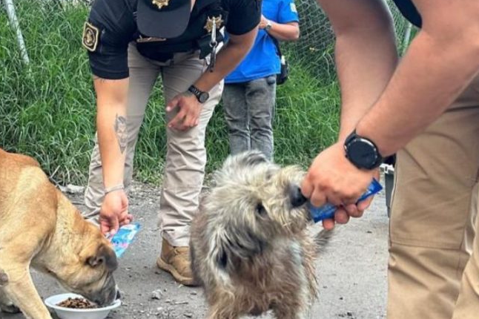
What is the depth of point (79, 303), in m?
3.877
